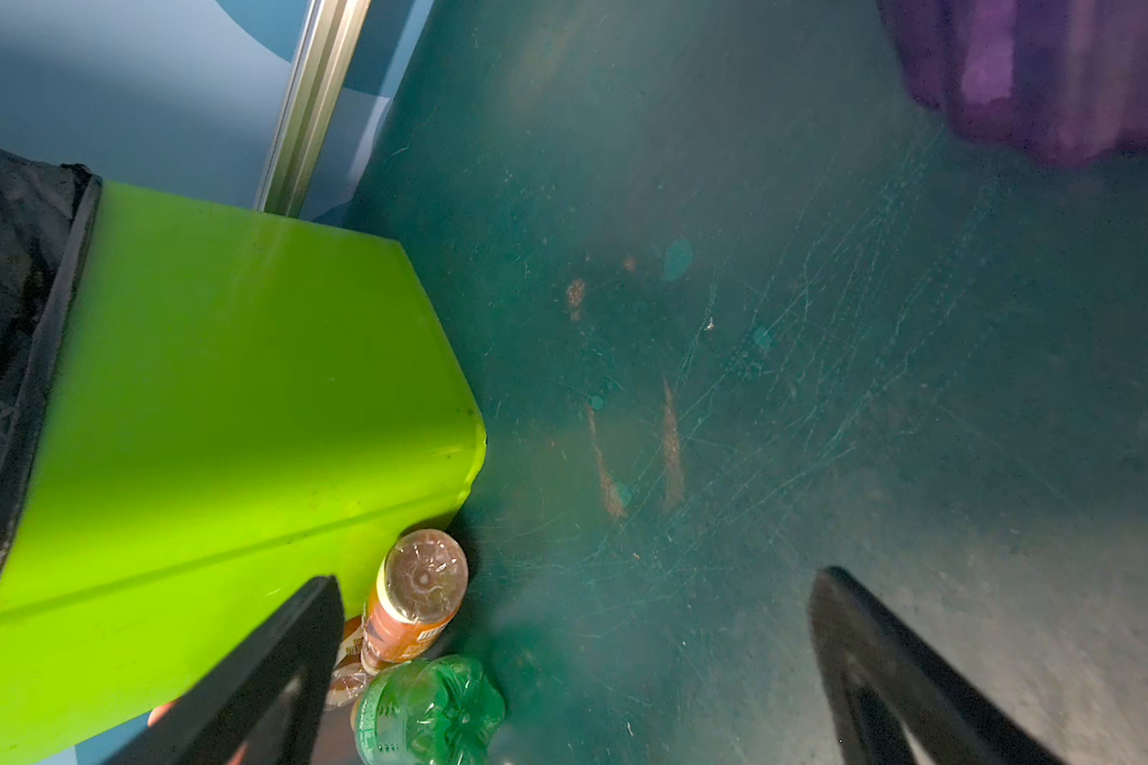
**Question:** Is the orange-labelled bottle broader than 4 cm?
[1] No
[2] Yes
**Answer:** [2]

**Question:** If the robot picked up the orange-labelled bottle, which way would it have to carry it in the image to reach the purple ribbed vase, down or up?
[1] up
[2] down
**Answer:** [1]

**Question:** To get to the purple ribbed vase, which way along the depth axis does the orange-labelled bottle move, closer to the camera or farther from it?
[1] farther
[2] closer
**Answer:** [2]

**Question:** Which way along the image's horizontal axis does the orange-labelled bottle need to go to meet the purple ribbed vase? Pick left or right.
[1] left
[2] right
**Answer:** [2]

